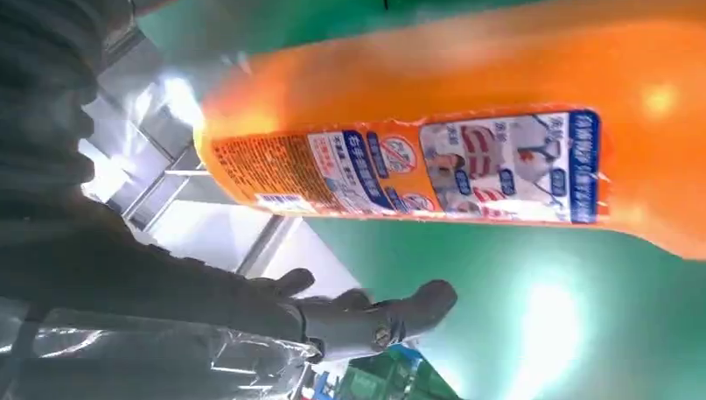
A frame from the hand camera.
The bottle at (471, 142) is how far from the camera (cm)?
roughly 11.8 centimeters

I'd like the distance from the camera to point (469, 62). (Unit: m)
roughly 0.115 meters

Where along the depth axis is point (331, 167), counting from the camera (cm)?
roughly 15.2 centimeters

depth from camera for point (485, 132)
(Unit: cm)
roughly 11.4 centimeters

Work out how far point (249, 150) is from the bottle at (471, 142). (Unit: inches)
roughly 3.8 inches

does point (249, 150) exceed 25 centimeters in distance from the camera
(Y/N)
N

